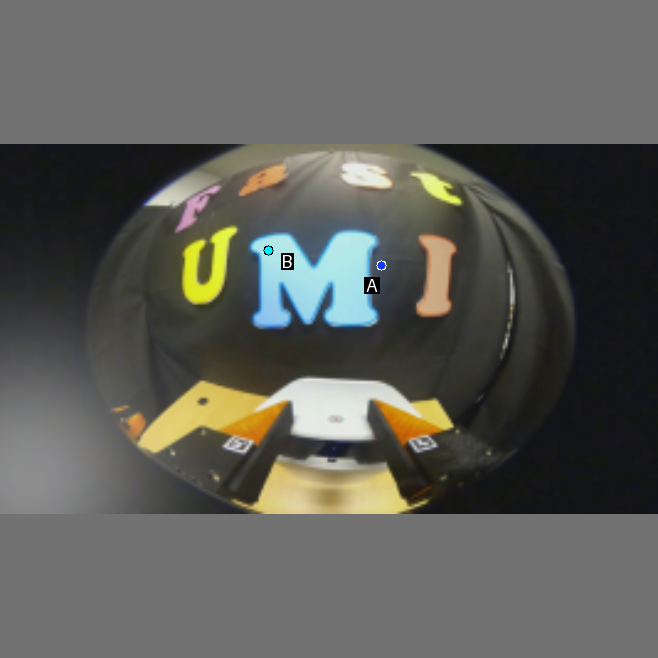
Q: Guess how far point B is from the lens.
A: About 36.6 cm from the camera.
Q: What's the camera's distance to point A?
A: I'd estimate 38.0 cm.
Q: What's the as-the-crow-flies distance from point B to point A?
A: Estimated: 30.4 cm.
